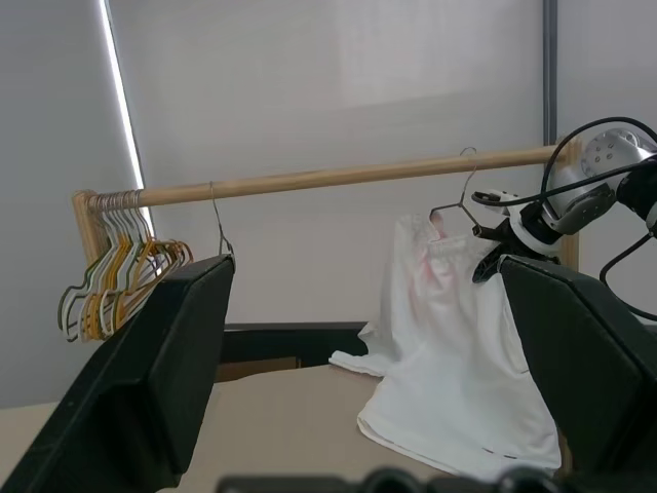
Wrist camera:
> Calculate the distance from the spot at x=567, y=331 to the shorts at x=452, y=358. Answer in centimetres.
54.5 centimetres
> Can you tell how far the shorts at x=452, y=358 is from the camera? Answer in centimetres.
58.5 centimetres
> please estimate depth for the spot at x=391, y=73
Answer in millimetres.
1063 millimetres
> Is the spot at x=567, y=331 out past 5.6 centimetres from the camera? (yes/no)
yes
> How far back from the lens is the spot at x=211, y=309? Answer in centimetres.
8.5 centimetres
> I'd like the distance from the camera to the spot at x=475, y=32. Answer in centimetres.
100.7 centimetres
